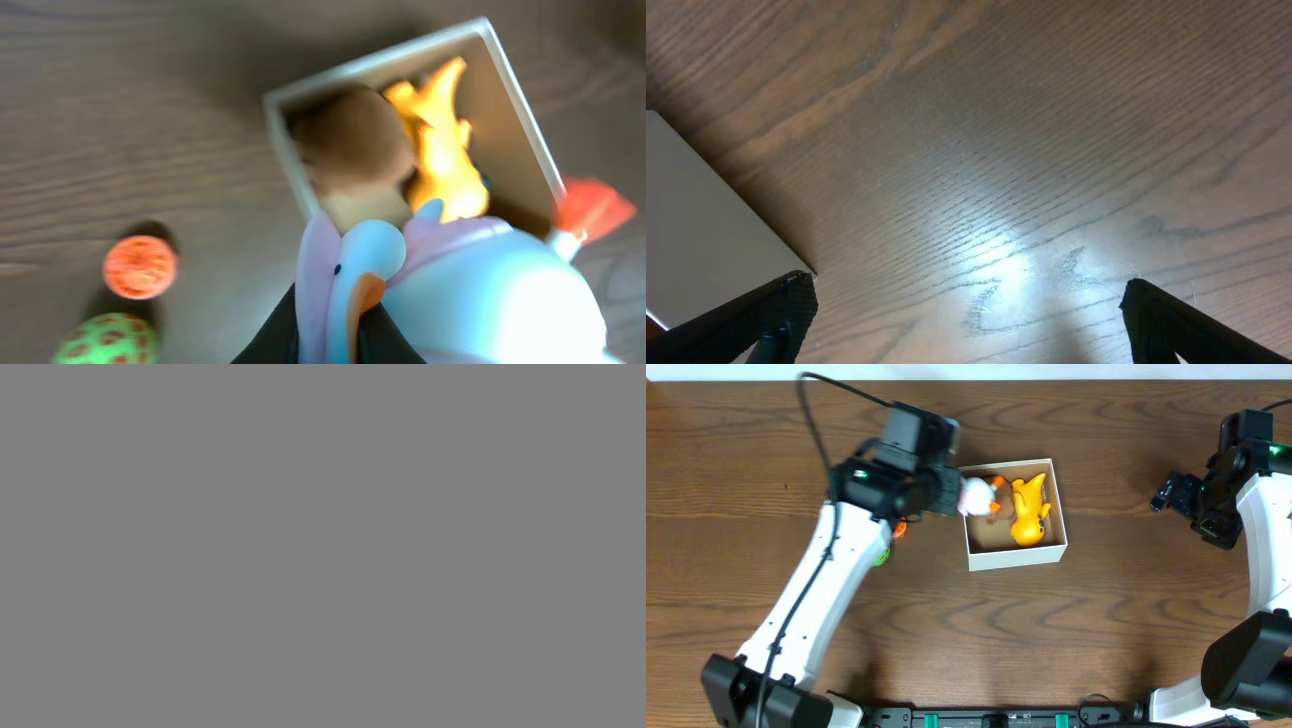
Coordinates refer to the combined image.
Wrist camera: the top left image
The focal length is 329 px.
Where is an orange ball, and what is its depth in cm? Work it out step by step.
Pixel: (140, 267)
Edges: (140, 236), (140, 299)
Span in pixels = 299 - 236 = 63 px
Actual span ~ 5.2 cm
Distance from the camera = focal length * actual span / span in pixels = 329 * 5.2 / 63 = 27.2 cm
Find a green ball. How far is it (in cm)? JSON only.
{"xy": [106, 339], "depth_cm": 23.3}
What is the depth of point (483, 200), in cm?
28.7
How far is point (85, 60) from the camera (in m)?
0.304
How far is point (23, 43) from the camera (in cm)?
29.7
